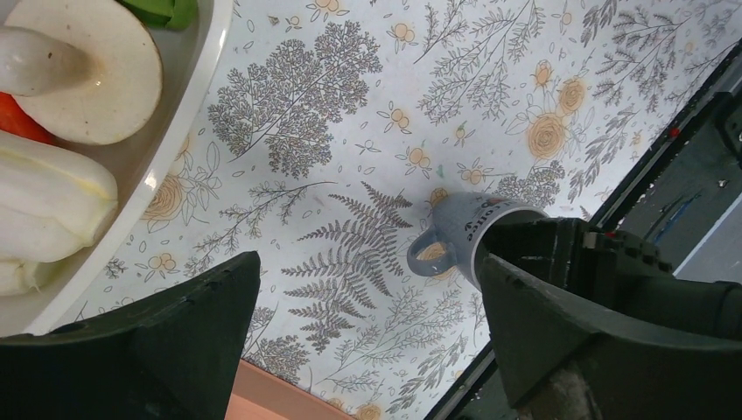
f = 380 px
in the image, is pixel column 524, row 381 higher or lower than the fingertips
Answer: lower
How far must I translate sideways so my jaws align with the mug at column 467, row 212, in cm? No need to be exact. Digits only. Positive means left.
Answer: -7
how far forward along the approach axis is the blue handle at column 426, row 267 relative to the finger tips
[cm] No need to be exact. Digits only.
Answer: 10
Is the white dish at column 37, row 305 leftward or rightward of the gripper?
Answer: left
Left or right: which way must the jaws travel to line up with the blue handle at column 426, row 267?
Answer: right
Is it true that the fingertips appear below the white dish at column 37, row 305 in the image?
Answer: no
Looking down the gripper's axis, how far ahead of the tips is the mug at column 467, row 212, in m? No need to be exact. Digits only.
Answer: 0.09
